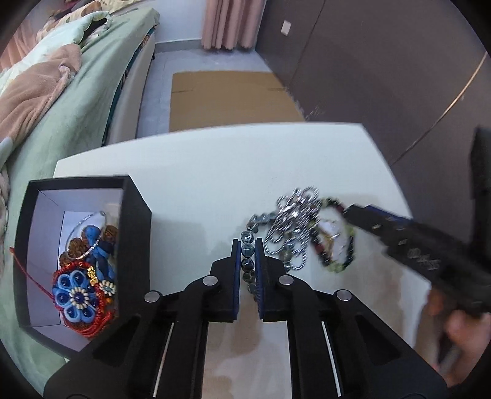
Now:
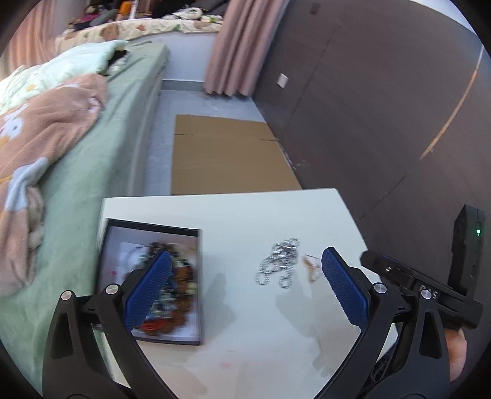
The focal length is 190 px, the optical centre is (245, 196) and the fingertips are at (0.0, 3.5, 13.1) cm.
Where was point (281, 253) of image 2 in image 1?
[293, 211]
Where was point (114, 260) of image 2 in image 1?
[54, 238]
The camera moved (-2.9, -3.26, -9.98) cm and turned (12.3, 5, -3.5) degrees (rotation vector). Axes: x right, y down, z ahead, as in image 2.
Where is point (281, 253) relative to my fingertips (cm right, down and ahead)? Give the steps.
Same point in image 1: (293, 211)
Lens distortion: small
Corrected for the turn = (293, 211) rotated by (-12.3, -5, 3.5) degrees = (275, 255)
Disparity in x = 275 - 281 = -6 px, too small to triangulate
Estimated depth ~ 26.4 cm
Right of the camera ~ 5.3 cm
Down from the camera ~ 8.3 cm
Offset = (right, down, depth) - fingertips = (5.3, 8.3, 26.4) - (0.0, 3.5, 13.1) = (5.3, 4.8, 13.3) cm
Between the fingers? no
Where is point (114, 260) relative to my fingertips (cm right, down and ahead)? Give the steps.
Same point in image 1: (54, 238)
Lens distortion: too large to triangulate
Estimated depth ~ 17.2 cm
Right of the camera ~ -15.2 cm
Down from the camera ~ 7.4 cm
Offset = (right, down, depth) - fingertips = (-15.2, 7.4, 17.2) - (0.0, 3.5, 13.1) = (-15.2, 3.9, 4.1) cm
Between the fingers? no
